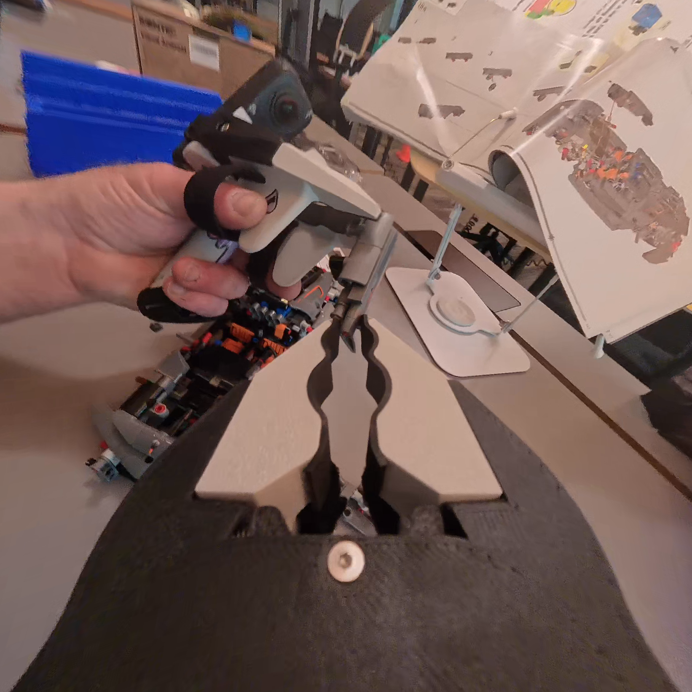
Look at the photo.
the spot at (x=685, y=612) / the white stand seen at (x=466, y=340) distance ... 32 cm
viewer distance to the spot at (x=182, y=584) ... 5 cm
dist the blue bin seen at (x=102, y=110) to the cardboard box seen at (x=182, y=43) ... 36 cm
the open instruction booklet seen at (x=577, y=142) / the grey sub-assembly seen at (x=359, y=260) distance ... 28 cm
camera depth of the spot at (x=340, y=16) ... 487 cm
distance from camera to the white stand seen at (x=466, y=340) ... 43 cm
